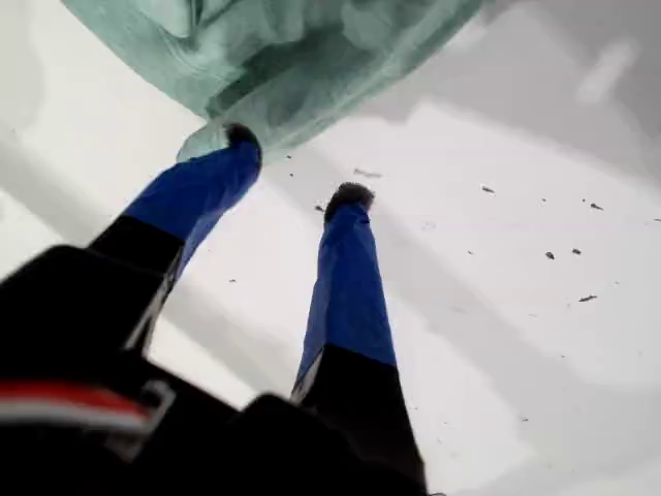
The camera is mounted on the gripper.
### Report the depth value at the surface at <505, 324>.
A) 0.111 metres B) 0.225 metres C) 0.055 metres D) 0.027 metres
B) 0.225 metres

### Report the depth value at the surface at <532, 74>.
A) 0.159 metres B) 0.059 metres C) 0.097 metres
A) 0.159 metres

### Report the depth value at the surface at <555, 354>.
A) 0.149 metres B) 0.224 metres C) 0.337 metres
B) 0.224 metres

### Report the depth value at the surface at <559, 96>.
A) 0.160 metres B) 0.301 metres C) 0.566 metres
A) 0.160 metres

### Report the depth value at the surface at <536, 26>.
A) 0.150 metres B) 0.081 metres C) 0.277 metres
A) 0.150 metres

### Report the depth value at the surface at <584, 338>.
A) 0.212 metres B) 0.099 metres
A) 0.212 metres

